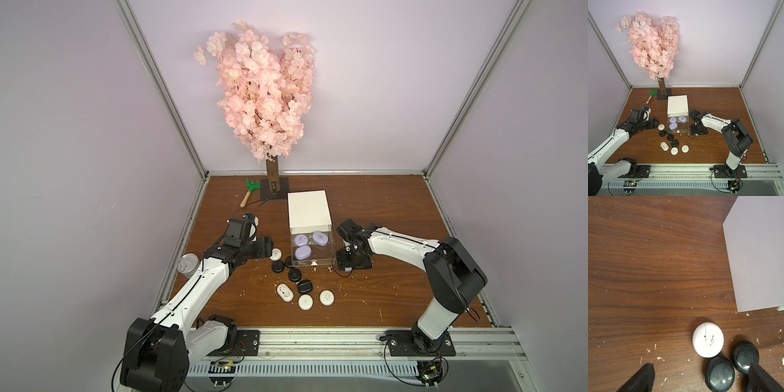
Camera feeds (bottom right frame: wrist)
To bring the tool in line with the black case at 720,374, nudge it right.
The along-axis distance from the fingertips to the white case at 708,341 works out to 6.7 cm.
The lateral move that lines the hand up with the white case at 708,341 is 1.3 cm to the right.
In the pointing direction, the distance still to close between the jaws and the black case at 720,374 is 4.4 cm.
